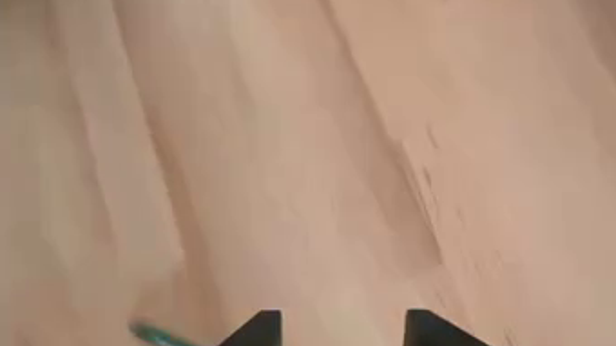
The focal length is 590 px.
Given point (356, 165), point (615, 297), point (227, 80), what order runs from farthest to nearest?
point (227, 80) → point (356, 165) → point (615, 297)

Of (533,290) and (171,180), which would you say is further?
(171,180)

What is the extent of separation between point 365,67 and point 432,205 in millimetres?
92

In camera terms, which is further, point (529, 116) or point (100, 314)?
point (100, 314)

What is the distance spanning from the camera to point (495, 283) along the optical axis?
11.43 inches

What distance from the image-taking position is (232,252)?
13.62 inches

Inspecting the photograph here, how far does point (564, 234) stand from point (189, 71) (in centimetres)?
24.9

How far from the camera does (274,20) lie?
38.0cm

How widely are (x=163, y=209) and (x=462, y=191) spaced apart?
184mm

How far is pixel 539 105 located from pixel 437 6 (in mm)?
83

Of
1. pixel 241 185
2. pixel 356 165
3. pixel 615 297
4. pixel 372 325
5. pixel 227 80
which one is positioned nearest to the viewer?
pixel 615 297

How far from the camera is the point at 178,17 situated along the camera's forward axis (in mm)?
409

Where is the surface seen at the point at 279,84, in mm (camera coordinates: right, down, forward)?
(-17, -53, 366)

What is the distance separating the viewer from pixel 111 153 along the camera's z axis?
39.9cm

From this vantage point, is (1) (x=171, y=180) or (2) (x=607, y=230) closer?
(2) (x=607, y=230)

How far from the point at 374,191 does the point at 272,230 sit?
63 mm

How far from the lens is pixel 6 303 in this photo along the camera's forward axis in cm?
39.7

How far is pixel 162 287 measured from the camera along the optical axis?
35.7 cm

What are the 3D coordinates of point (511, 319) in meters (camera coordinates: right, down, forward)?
(0.100, 0.072, 0.283)

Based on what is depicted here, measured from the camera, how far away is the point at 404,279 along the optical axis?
0.307 meters

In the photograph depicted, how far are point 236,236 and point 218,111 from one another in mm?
83

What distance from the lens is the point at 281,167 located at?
35.0cm

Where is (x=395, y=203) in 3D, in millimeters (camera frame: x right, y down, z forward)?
(47, 17, 320)
